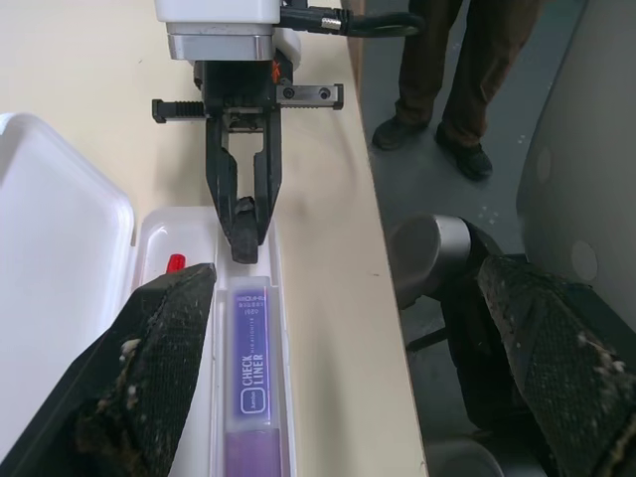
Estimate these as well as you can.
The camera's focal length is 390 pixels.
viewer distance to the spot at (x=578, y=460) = 0.065 m.
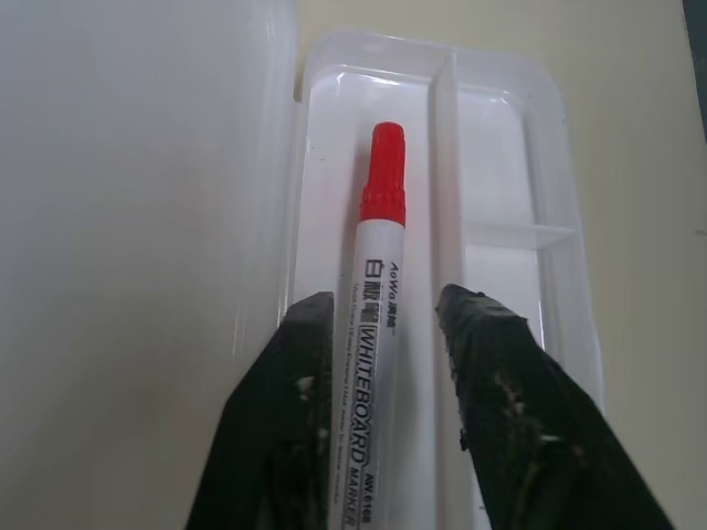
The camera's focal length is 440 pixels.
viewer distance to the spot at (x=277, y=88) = 0.148 m.
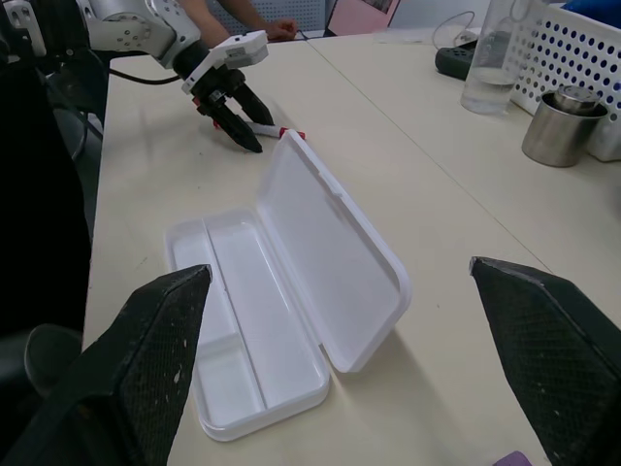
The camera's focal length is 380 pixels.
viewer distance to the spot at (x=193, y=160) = 0.452 m.
